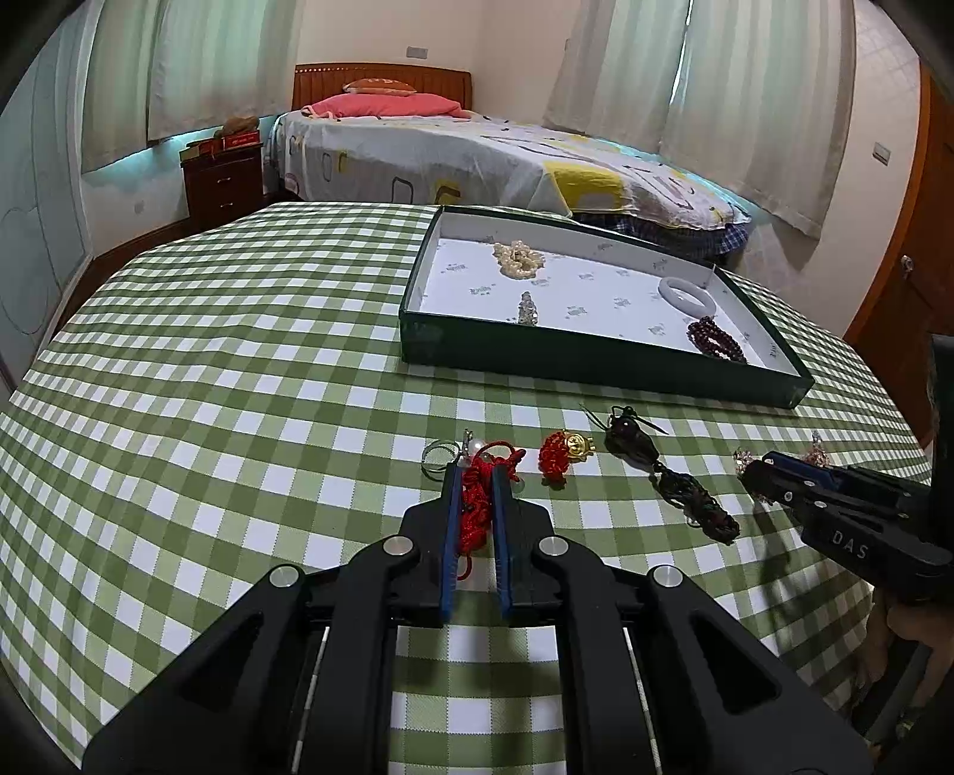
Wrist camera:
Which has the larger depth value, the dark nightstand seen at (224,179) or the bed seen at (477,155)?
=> the dark nightstand
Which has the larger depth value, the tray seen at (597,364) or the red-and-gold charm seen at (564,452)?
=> the tray
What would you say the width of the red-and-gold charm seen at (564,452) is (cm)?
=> about 1.7 centimeters
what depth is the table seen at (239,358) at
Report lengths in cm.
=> about 19.2 centimeters
